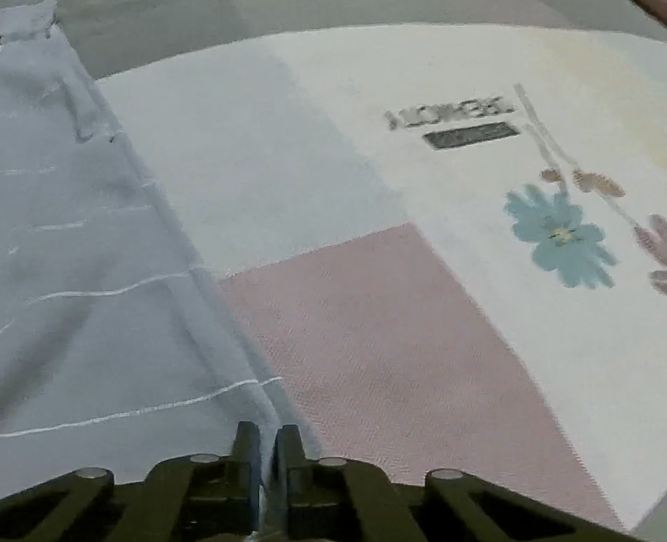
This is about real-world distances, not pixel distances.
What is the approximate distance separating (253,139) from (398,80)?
0.118 meters

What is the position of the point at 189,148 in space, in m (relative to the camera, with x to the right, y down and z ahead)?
(-0.071, -0.062, 0.249)

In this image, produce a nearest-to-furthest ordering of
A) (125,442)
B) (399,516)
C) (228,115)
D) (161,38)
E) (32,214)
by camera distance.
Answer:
(399,516), (125,442), (32,214), (228,115), (161,38)

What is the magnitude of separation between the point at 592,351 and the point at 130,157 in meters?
0.236

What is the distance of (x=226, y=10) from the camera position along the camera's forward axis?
348 millimetres

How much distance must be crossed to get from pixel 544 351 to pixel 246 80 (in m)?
0.221

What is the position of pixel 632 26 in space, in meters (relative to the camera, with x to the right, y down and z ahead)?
(0.399, -0.326, 0.549)

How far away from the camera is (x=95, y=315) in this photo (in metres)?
0.161

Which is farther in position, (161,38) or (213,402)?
(161,38)

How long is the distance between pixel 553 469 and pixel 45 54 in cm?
35.6

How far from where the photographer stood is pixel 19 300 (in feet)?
0.526

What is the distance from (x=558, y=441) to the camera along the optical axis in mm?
191

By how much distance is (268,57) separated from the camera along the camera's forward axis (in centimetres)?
31.1

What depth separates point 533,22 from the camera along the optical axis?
45.0 centimetres

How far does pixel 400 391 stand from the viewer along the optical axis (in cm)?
19.2

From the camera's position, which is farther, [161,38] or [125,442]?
[161,38]

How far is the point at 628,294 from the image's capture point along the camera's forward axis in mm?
252

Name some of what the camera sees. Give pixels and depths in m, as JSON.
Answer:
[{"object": "patchwork sheet", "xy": [391, 289], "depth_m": 0.220}, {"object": "grey-blue garment", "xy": [21, 268], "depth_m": 0.169}]
